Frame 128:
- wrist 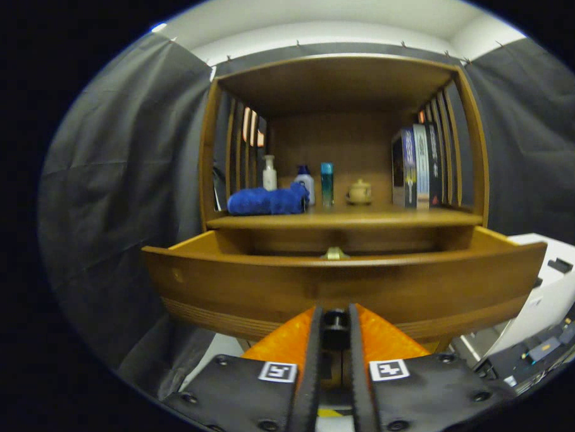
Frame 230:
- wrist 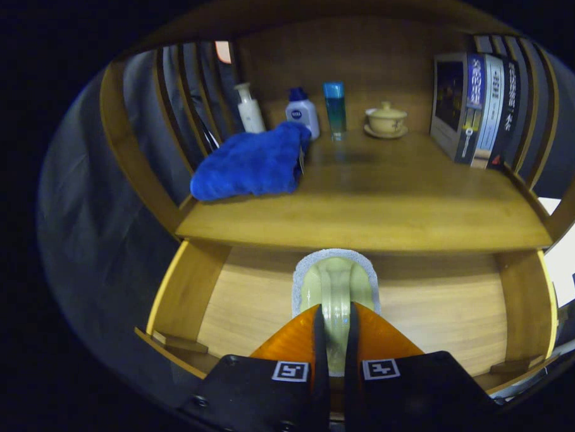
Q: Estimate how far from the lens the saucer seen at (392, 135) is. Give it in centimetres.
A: 34.7
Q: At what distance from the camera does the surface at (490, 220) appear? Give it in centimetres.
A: 16.2
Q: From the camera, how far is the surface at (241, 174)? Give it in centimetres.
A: 26.7
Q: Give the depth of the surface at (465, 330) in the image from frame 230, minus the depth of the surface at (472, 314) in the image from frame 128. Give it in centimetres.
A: 4.8
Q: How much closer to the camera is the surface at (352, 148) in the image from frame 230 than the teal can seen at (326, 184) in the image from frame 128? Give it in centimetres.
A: 26.0
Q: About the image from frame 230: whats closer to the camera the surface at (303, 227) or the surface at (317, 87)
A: surface at (303, 227)
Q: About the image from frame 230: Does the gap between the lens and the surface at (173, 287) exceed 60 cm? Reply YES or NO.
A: NO
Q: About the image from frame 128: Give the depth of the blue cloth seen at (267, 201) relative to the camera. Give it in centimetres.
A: 44.9
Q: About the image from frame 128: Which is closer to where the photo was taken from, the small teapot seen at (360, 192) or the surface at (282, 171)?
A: small teapot seen at (360, 192)
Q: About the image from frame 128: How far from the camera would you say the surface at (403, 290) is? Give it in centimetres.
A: 13.4
